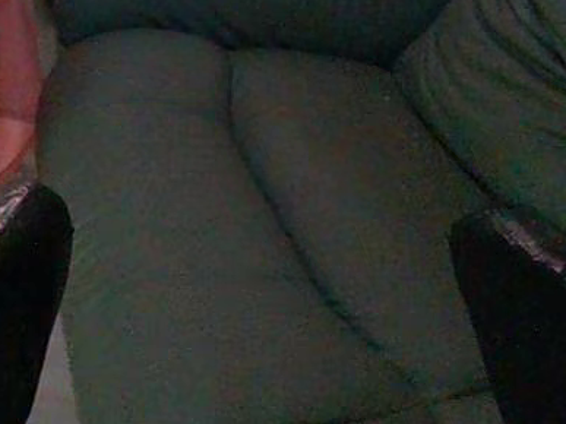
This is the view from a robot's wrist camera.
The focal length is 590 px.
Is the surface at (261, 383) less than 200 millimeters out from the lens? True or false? False.
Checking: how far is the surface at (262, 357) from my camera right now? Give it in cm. Maybe 46.8 centimeters.
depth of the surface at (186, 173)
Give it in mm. Close to 612 millimeters.
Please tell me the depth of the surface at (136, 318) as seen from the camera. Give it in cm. I'd say 48.1 centimeters.
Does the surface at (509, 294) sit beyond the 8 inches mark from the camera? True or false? False.
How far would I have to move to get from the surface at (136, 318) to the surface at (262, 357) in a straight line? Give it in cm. About 10.8 centimeters.
